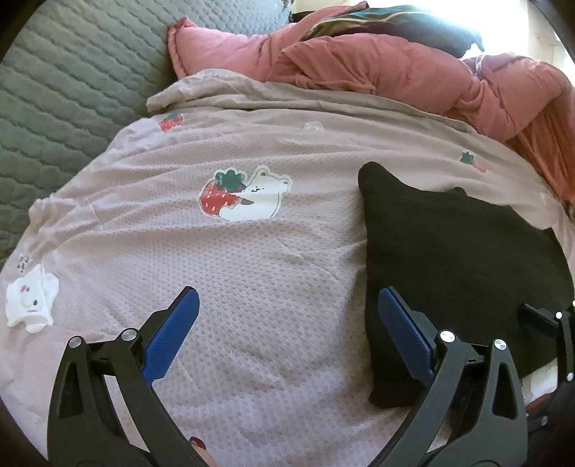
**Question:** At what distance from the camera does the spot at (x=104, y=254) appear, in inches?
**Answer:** Approx. 6.5 inches

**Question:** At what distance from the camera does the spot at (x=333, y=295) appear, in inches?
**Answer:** Approx. 6.0 inches

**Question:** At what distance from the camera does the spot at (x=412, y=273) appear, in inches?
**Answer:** Approx. 5.7 inches

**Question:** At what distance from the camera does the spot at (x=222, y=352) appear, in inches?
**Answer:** Approx. 4.8 inches

